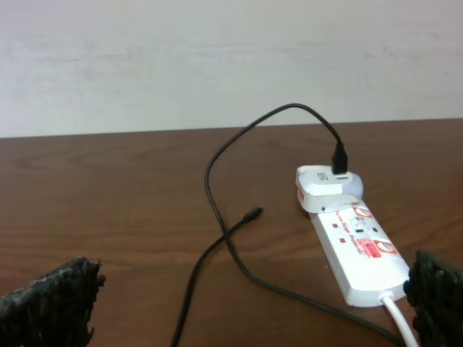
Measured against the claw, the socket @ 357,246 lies right.
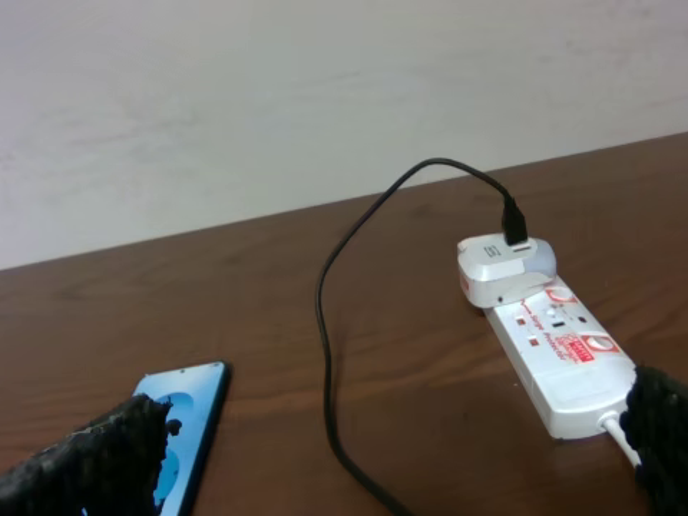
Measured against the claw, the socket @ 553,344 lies right.
